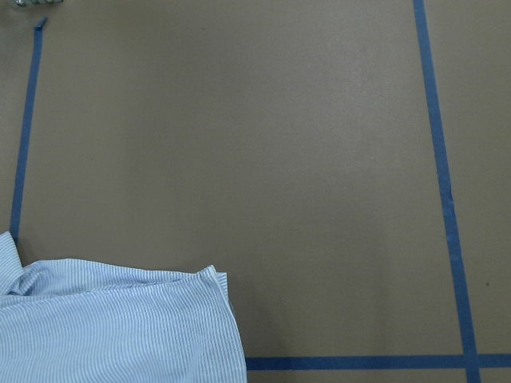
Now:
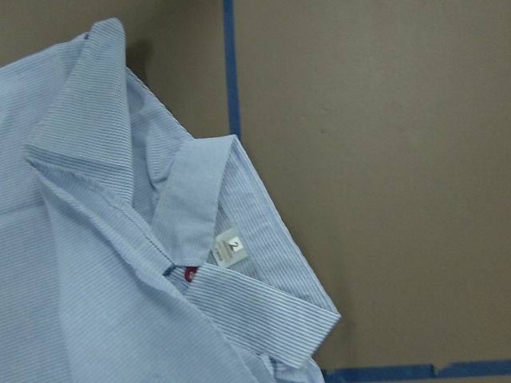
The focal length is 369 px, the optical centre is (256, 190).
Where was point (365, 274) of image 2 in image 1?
[45, 228]
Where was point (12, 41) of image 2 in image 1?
out of view
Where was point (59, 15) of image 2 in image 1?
out of view
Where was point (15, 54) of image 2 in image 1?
out of view
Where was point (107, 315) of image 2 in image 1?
out of view
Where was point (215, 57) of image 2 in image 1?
out of view
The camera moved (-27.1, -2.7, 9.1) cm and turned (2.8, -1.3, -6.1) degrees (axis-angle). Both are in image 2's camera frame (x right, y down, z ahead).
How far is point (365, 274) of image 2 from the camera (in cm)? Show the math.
Same point in image 1: (45, 228)
Lens distortion: small
Without the rotation = (45, 228) rotated by (-2.8, 1.3, 6.1) degrees = (51, 224)
Parallax in x = 51 - 365 = -314 px
Pixels from centre = 51 - 256 = -205 px
Depth = (focal length × move right - pixels from centre × move ahead) / parallax = (369 × (-27.1) - (-205) × 9.1) / (-314) = (-9999.9 - (-1865.5)) / (-314) = -8134.4 / (-314) = 25.9 cm
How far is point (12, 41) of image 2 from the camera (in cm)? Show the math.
Same point in image 1: out of view, so can't triangulate
Depth ≈ 36.0 cm
